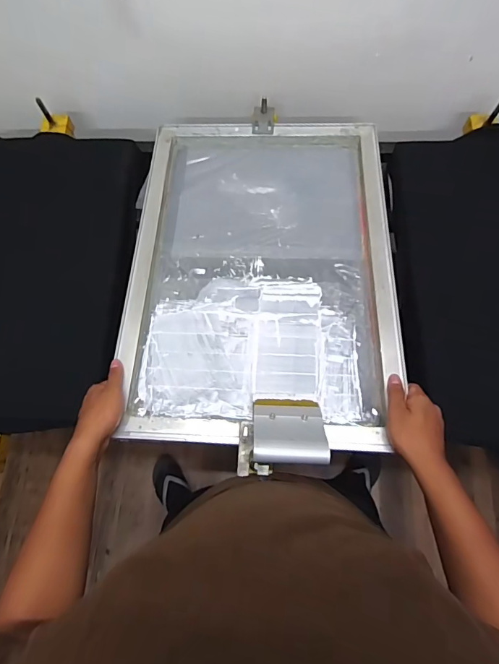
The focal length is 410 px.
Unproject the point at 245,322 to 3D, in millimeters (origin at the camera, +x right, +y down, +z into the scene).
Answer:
(-7, -17, 721)

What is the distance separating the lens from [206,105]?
3.308 feet

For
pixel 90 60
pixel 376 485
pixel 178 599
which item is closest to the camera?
pixel 178 599

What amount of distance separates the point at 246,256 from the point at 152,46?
1.810 ft

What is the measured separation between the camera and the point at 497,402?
40.39 inches

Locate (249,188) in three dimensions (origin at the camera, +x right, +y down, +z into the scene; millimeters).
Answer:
(1, -295, 839)

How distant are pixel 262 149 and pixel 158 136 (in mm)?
227

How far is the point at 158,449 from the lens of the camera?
1.546 m

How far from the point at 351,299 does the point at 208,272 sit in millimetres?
261

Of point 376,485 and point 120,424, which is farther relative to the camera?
point 376,485

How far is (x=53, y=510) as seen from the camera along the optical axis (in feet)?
1.661

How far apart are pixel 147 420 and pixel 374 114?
0.899 metres

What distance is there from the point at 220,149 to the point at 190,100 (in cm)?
24.9

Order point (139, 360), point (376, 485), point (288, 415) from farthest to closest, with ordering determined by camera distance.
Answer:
1. point (376, 485)
2. point (139, 360)
3. point (288, 415)

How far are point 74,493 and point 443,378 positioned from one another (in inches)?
36.70

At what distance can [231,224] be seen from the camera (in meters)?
0.809

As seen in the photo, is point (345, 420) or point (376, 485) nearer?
point (345, 420)

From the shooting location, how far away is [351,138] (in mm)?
852

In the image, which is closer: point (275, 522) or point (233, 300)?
point (275, 522)

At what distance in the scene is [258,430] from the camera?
58.8 centimetres

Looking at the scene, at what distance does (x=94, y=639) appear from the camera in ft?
0.867

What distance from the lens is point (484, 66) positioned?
0.902 meters

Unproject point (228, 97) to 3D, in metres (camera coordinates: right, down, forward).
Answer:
(-0.053, -0.578, 0.991)
